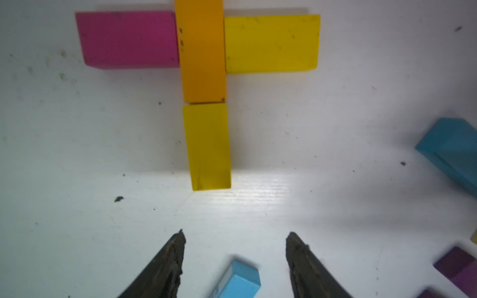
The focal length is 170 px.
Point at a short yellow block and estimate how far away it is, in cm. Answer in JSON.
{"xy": [209, 147], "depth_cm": 12.1}
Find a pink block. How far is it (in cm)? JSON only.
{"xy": [129, 40], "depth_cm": 10.5}
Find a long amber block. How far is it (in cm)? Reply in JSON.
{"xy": [203, 39], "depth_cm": 10.6}
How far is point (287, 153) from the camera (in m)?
0.138
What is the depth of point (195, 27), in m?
0.104
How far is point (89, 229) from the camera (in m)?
0.150
